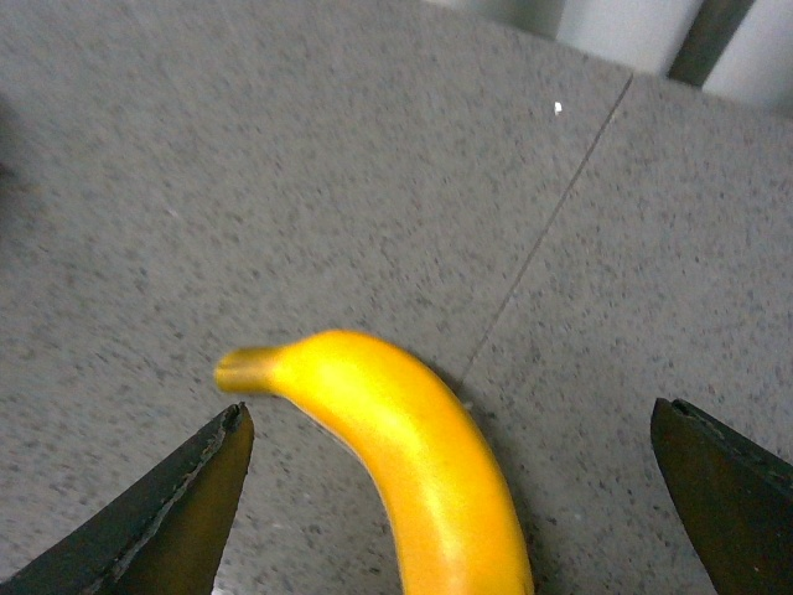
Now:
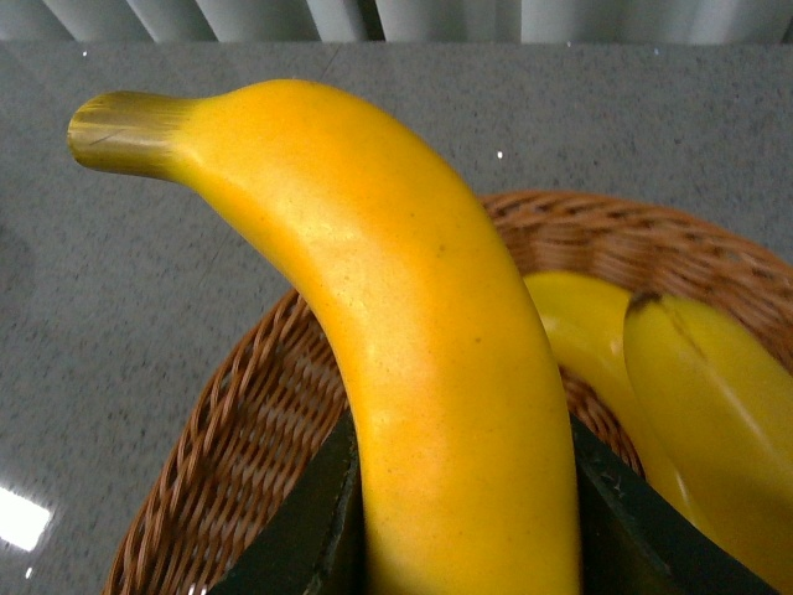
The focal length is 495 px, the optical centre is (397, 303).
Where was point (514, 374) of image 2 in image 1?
moved
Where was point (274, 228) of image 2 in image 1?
moved
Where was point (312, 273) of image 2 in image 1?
moved
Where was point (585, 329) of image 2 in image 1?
out of view
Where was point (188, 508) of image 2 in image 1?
out of view
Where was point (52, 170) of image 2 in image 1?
[125, 139]
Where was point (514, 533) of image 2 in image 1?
out of view
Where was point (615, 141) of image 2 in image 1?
out of view
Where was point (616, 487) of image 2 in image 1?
on the gripper
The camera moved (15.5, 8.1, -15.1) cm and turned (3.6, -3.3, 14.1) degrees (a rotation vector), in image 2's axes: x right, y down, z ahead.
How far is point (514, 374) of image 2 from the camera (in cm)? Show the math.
In image 1: it moved, so can't triangulate
Depth by eye ≈ 7.0 cm
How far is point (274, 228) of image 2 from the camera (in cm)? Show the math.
In image 1: it moved, so can't triangulate
Depth by eye ≈ 8.0 cm
